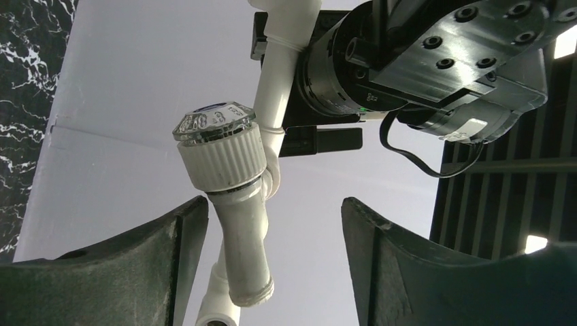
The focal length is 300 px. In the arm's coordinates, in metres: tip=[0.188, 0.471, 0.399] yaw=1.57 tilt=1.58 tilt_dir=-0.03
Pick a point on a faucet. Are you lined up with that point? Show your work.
Faucet: pixel (235, 197)
Going straight down, the gripper lands at: (259, 198)
Gap right in the image ≈ 0.010 m (measured parallel to the ground, though from here the point appears left of the landing spot)
Gap up in the image ≈ 0.007 m
Image right, in the arm's axes = (cos(yaw), sin(yaw)) = (cos(1.57), sin(1.57)) = (0.001, 1.000)
Image up, in the arm's axes = (-sin(yaw), cos(yaw)) = (-1.000, 0.001)
Move = gap right · image right + gap up · image up = 0.010 · (0.001, 1.000) + 0.007 · (-1.000, 0.001) = (-0.007, 0.010) m
Target = tip + move = (0.188, 0.471) + (-0.007, 0.010) = (0.181, 0.481) m
Distance to move = √((-0.007)² + 0.010²) = 0.012 m
Lined up (within 0.02 m)? 0.012 < 0.02, so yes
